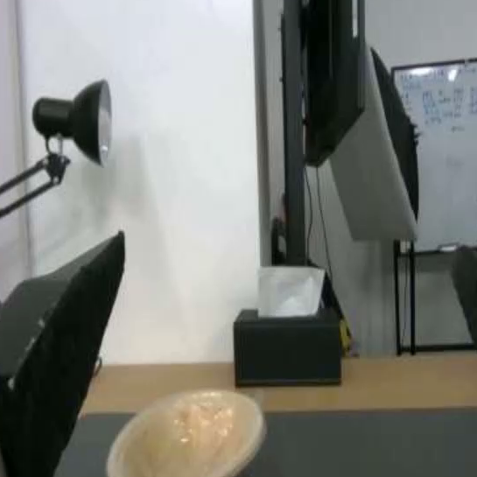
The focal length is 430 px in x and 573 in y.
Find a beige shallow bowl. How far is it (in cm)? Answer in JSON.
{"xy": [177, 457], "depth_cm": 50.0}
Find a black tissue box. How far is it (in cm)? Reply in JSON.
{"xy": [279, 352], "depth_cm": 78.9}
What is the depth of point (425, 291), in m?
2.88
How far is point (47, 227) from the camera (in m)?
0.98
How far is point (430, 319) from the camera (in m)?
2.88
